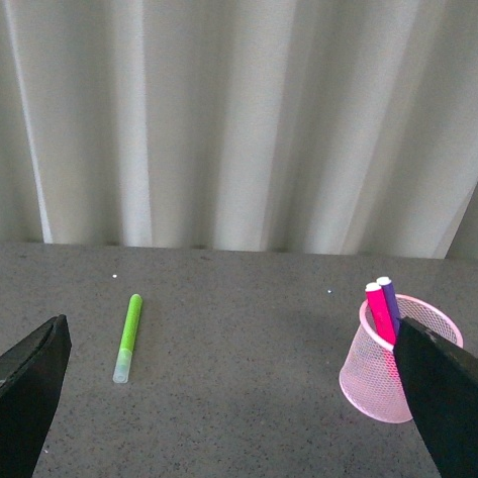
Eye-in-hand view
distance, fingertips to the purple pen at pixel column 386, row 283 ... 32 cm.
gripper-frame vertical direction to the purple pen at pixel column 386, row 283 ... Down.
